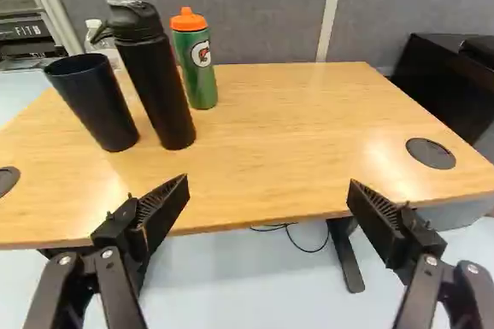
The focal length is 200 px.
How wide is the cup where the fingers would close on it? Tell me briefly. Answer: Approximately 8.5 cm.
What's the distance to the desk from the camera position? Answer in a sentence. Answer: It's about 47.5 cm away.
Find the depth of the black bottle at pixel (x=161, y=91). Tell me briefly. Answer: Looks like 33.2 cm.
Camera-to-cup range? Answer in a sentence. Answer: The cup sits about 33.7 cm away.
